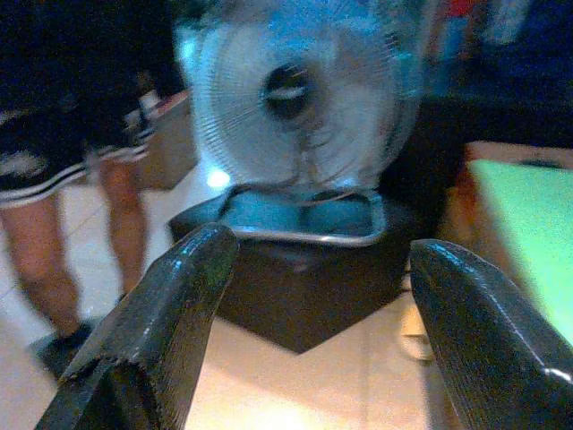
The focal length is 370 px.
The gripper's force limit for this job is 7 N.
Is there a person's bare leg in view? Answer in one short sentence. Yes, bare legs can be seen on the left.
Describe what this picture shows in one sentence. Two dark gripper fingers frame a blurry indoor scene with a big round fan by a dark box-like object, someone in dark shorts on the left and a green surface on the right.
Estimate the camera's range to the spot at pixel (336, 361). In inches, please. 34.2 in.
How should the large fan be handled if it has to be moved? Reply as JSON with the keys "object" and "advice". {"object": "large fan", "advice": "Switch it off and let the blades stop, then move it by its base or stand rather than by the wire guard."}
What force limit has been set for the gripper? 7 N
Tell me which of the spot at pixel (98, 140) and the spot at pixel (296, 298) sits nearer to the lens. The spot at pixel (98, 140).
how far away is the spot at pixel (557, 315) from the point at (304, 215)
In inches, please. 21.4 in.
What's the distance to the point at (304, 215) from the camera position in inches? 32.8 in.
